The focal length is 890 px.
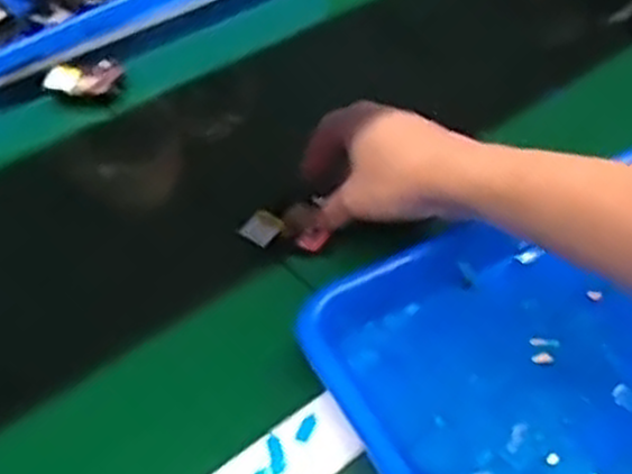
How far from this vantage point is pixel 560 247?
0.437 metres

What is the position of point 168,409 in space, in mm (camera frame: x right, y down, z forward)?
(-77, 95, 534)

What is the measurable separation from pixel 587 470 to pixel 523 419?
0.138 ft

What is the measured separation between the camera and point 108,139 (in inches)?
38.77

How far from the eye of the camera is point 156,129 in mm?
992

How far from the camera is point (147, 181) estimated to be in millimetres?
1004

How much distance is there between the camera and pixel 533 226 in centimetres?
43.8

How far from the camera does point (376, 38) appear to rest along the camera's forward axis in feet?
5.226

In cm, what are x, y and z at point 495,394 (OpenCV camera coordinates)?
(9.4, 8.2, 46.2)

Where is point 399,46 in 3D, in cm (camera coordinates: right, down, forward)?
(15.2, -34.4, 159.5)

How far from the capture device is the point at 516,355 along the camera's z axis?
0.475 metres

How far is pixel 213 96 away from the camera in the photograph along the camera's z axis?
3.297ft

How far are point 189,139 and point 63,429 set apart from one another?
51.7cm

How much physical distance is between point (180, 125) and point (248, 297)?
1.600ft

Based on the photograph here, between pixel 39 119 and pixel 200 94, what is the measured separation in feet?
1.090

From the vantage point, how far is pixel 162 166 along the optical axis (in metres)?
1.003
